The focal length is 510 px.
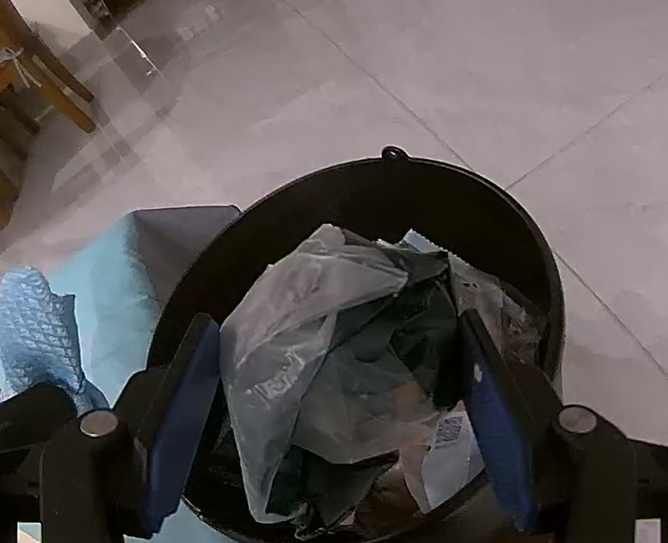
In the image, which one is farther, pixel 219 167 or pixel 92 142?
pixel 92 142

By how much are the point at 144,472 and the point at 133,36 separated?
2623mm

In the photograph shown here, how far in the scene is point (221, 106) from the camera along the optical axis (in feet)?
4.067

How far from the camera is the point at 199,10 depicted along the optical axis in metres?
1.958

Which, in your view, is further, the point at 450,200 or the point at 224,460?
the point at 450,200

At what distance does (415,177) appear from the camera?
0.278m

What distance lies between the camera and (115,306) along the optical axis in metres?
0.383

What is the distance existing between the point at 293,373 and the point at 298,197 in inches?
8.35

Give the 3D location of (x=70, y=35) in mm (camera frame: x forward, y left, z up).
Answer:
(2527, 1608, 1355)

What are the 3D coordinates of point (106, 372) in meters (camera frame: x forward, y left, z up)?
(0.342, 0.165, -0.078)

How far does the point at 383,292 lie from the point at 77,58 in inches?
122.87

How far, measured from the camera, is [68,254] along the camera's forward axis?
115.0 cm

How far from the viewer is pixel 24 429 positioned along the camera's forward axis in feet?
0.410

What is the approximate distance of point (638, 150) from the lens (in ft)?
2.003

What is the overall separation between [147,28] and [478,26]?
1860mm

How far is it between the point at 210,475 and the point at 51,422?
4.03 inches

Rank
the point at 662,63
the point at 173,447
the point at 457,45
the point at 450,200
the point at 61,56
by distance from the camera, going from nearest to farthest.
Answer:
1. the point at 173,447
2. the point at 450,200
3. the point at 662,63
4. the point at 457,45
5. the point at 61,56

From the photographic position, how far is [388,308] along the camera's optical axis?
4.64 inches

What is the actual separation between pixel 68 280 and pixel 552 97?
74.4 centimetres

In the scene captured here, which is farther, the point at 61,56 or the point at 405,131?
the point at 61,56

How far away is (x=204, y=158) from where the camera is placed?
3.651 ft

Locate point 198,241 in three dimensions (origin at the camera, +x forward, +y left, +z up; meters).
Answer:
(0.542, 0.148, 0.031)

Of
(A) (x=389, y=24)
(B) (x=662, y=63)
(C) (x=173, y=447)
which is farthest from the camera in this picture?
(A) (x=389, y=24)
